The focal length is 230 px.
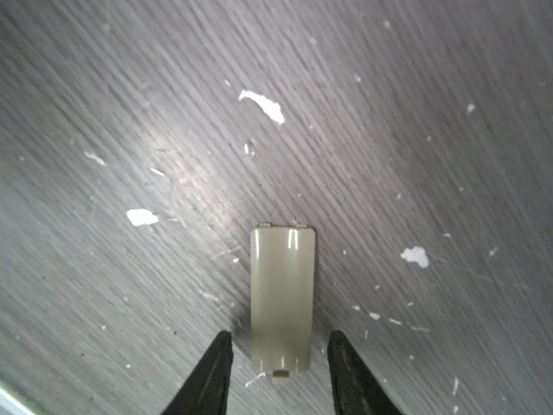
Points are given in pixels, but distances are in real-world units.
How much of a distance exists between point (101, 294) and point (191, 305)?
0.039 meters

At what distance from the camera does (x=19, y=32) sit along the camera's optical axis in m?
0.077

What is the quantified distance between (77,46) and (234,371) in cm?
13.1

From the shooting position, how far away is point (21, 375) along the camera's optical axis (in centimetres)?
11.8

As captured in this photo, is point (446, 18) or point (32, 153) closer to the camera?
point (446, 18)

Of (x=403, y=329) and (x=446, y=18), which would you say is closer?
(x=446, y=18)

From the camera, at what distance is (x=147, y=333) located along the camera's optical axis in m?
0.105

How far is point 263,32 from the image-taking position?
72 mm

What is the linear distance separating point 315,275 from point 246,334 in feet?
0.132

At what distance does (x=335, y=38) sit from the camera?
7.0 centimetres

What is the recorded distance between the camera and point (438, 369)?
0.323 feet

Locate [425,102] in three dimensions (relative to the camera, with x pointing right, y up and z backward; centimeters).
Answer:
(4.7, 3.1, -7.3)

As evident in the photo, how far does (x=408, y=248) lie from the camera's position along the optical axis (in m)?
0.086

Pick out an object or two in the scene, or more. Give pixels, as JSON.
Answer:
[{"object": "loose lid", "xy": [283, 287]}]

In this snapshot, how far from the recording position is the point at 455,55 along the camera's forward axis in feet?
0.227

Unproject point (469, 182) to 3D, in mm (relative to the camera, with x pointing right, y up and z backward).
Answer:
(66, 8, -78)

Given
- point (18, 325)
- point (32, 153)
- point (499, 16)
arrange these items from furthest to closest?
1. point (18, 325)
2. point (32, 153)
3. point (499, 16)

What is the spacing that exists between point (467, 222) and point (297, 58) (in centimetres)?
7.9
